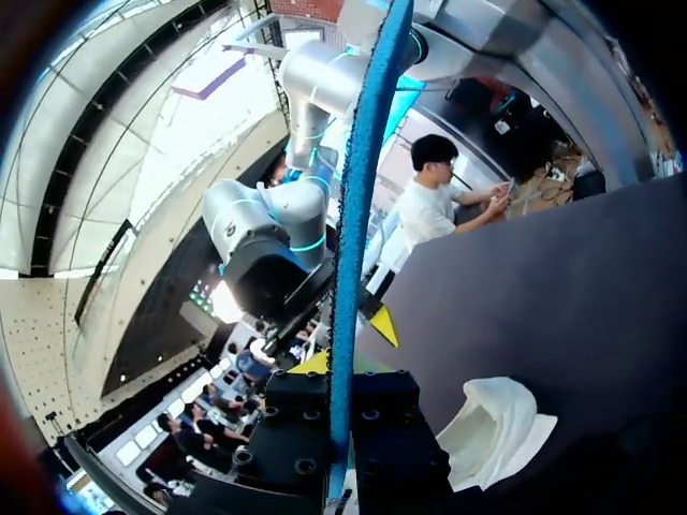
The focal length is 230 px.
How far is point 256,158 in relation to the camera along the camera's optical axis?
18.437ft

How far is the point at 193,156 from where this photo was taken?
13.445 ft

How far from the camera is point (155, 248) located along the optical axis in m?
4.198

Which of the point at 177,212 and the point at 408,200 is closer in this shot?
the point at 408,200

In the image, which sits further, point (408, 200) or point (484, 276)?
point (408, 200)

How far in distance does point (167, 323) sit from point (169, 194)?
4017mm

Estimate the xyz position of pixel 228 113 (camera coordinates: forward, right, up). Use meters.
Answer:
(3.935, -2.630, 3.456)

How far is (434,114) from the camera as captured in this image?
1.337m

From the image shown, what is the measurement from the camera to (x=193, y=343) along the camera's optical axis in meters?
5.927

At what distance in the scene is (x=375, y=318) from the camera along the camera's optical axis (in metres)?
0.198

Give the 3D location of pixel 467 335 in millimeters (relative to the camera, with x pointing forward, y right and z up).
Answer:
(357, 231, -134)

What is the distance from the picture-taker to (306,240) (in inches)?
15.75

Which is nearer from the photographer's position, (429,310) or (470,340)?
(470,340)

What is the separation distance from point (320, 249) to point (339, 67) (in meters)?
0.338

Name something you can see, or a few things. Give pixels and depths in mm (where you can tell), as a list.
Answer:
- insole (360, 215): 52 mm
- shoe (494, 430)

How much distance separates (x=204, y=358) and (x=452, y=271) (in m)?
8.050

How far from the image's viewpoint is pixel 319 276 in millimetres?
231

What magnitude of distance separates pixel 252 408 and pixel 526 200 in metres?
3.728
